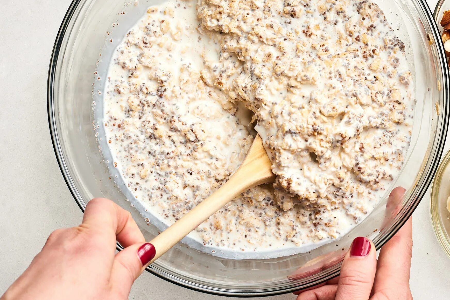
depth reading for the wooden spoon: 44.9 cm.
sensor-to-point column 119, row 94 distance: 49.3 cm.
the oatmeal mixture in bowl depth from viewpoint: 45.6 cm.
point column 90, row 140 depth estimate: 50.2 cm.
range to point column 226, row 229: 49.3 cm.
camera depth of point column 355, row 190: 47.0 cm.
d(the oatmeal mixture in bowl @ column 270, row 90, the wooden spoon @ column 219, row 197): 7.7 cm.
